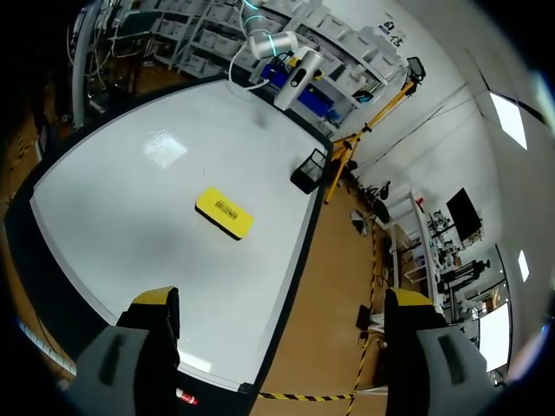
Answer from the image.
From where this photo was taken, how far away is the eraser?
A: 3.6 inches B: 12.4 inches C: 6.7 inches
B: 12.4 inches
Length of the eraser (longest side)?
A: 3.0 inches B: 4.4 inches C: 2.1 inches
B: 4.4 inches
